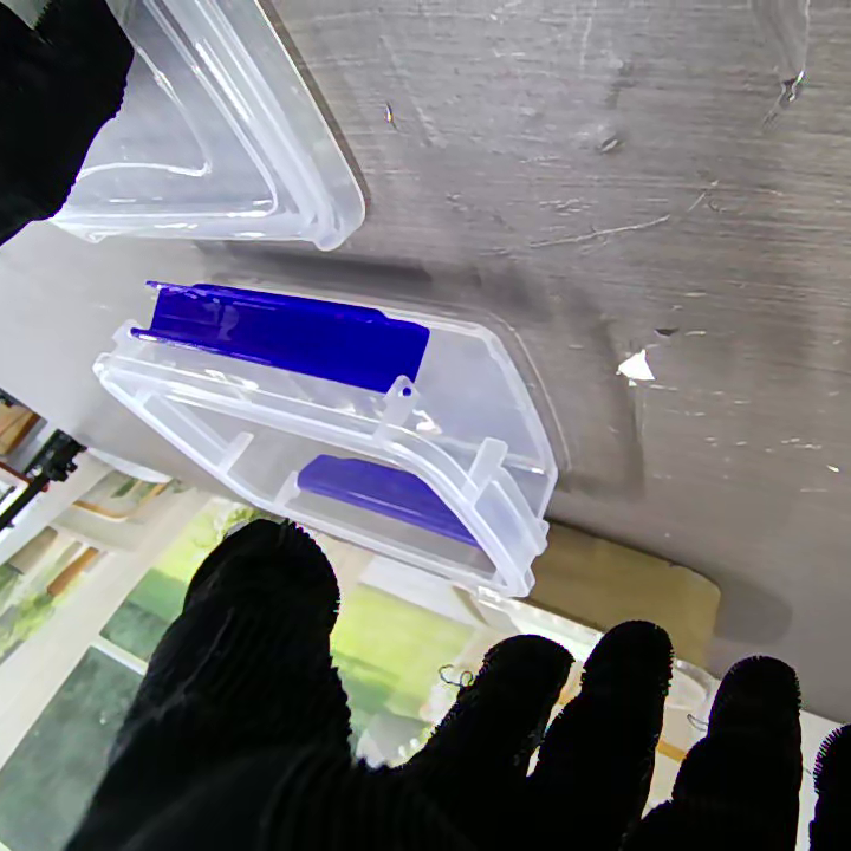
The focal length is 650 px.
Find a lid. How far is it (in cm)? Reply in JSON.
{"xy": [349, 409], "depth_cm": 22.5}
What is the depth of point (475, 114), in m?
0.171
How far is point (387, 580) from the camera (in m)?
0.692
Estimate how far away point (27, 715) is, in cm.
75.2
